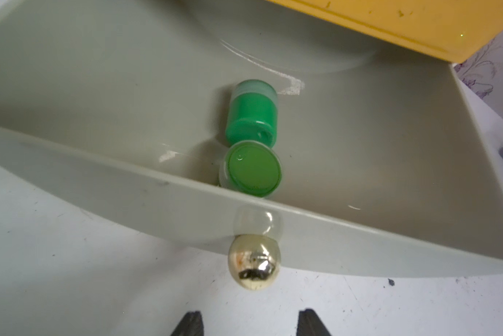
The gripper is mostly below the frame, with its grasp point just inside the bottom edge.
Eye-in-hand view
Is the green-lidded paint can at pixel (252,116) still farther away than 5.8 centimeters along the line the tool tip is pointing? (yes/no)
Yes
left/right + up/down from the gripper's centerline to the green-lidded paint can at pixel (252,116)
Shift it 0.1 centimeters to the right and 5.4 centimeters up.
